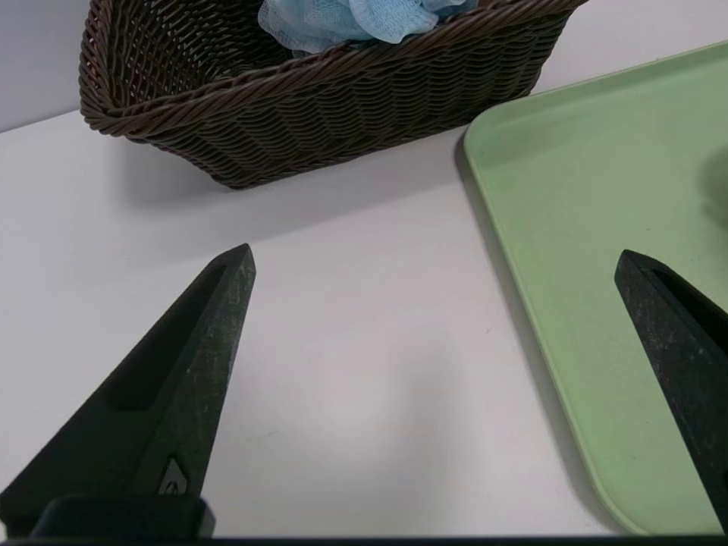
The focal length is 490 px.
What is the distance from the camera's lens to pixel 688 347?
0.09 meters

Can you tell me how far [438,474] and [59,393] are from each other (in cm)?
23.2

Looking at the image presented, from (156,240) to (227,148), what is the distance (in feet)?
0.31

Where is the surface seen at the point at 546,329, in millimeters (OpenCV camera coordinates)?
(95, 29, 247)

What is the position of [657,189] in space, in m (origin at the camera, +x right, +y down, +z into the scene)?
(0.172, -0.049, 0.274)

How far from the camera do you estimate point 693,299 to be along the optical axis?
0.09m

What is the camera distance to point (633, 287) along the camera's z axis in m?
0.11

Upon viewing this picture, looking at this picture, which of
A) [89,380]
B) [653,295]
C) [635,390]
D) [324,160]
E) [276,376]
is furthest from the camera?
[324,160]

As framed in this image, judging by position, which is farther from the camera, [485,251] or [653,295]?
[485,251]

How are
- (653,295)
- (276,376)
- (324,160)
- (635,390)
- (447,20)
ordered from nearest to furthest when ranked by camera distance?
(653,295)
(635,390)
(447,20)
(276,376)
(324,160)

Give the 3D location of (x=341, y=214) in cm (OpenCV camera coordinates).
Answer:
(-1.4, -3.8, 32.4)

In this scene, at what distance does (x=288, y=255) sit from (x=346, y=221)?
0.141ft

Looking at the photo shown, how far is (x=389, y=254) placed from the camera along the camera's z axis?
0.979 feet

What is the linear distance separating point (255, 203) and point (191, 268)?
6.2cm

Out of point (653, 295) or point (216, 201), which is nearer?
point (653, 295)

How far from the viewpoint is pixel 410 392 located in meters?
0.25

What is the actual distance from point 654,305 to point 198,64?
0.40m

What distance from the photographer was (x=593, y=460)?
8.28 inches

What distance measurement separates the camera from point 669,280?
0.10 metres

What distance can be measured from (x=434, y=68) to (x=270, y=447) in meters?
0.22

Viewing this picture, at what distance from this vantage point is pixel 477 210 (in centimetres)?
30.1

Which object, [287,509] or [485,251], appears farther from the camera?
[485,251]

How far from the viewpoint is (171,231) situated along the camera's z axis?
0.35 m
